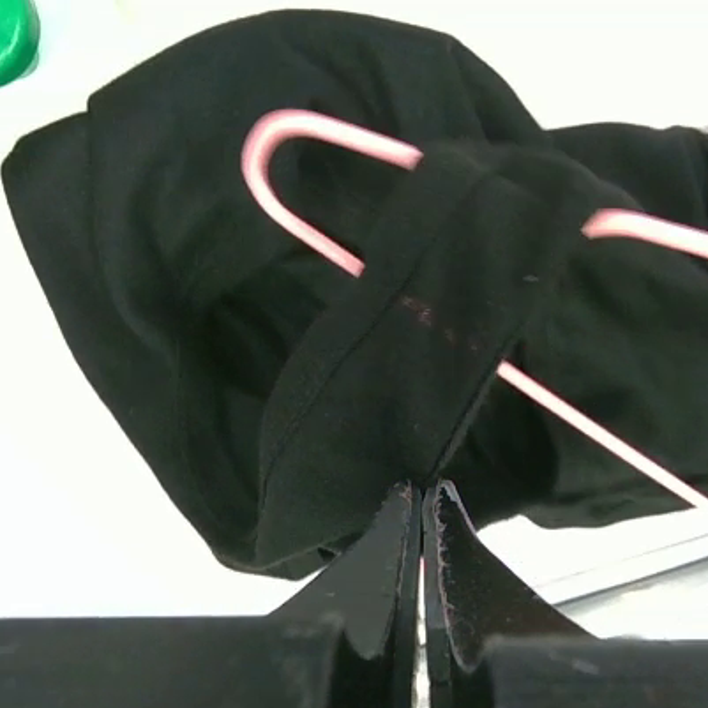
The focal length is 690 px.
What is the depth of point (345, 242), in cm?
22.3
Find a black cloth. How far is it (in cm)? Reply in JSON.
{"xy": [654, 339], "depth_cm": 23.4}
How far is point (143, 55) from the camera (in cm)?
23.3
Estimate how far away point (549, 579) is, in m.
0.324
